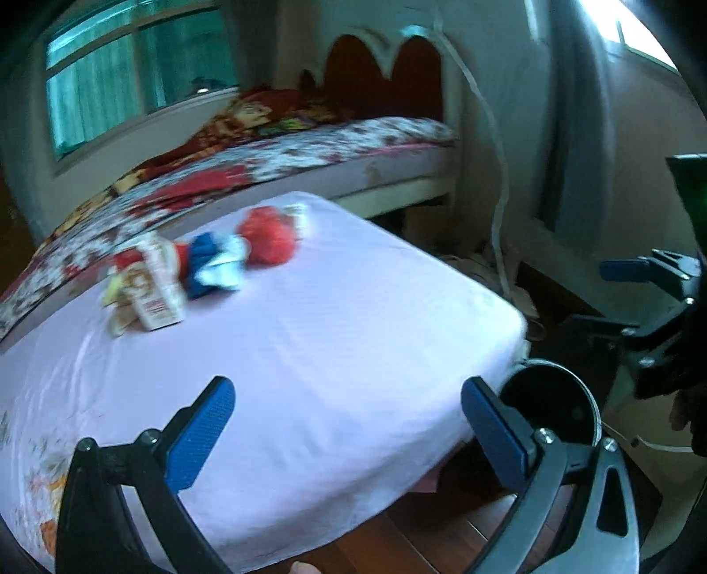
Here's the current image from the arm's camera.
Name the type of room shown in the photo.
A bedroom
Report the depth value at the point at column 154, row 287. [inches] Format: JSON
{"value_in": 9.6}
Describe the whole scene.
A gripper with blue pads reaches toward a surface covered in a pale cloth, where a few small colorful items sit in a group. Behind it is a bed with a dark headboard and patterned bedding, beside a curtained window. A bucket-like container stands on the dark floor to the right.
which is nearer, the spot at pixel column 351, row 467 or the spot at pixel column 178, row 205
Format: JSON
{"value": "spot at pixel column 351, row 467"}
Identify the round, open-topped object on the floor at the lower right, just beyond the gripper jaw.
It is a dark bucket or bin with a pale rim.
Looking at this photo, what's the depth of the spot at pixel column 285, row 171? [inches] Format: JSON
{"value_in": 23.2}
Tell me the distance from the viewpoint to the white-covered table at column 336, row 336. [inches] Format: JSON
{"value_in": 9.4}
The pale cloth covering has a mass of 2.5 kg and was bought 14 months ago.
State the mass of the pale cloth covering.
The pale cloth covering has a mass of 2.5 kg.
